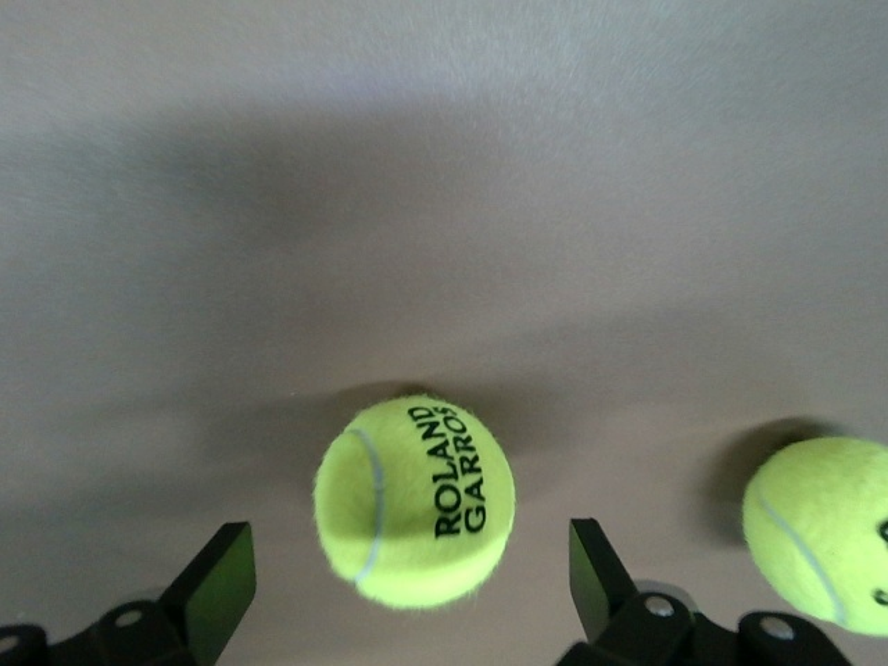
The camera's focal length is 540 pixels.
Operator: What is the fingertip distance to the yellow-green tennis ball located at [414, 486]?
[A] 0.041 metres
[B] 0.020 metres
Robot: [B]
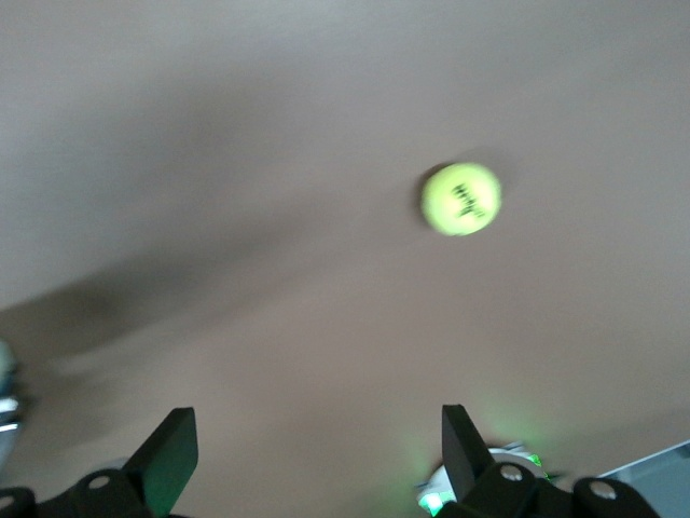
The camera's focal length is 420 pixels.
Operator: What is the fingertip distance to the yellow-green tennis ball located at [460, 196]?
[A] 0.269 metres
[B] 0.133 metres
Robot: [A]
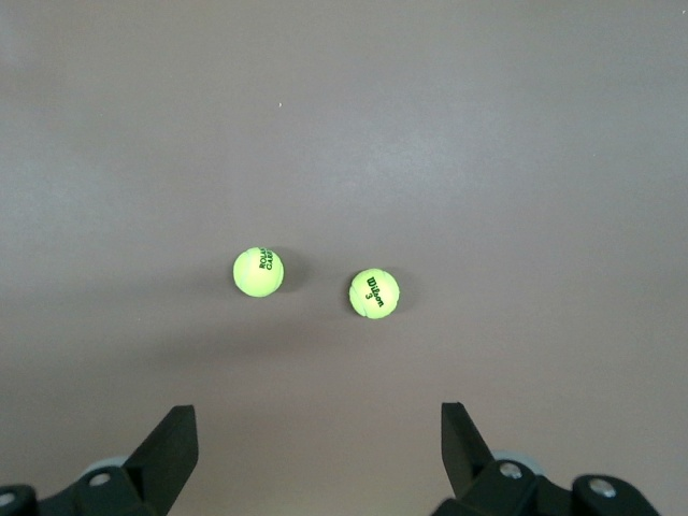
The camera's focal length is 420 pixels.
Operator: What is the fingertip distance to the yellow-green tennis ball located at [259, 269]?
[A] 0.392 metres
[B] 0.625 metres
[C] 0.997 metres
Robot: [A]
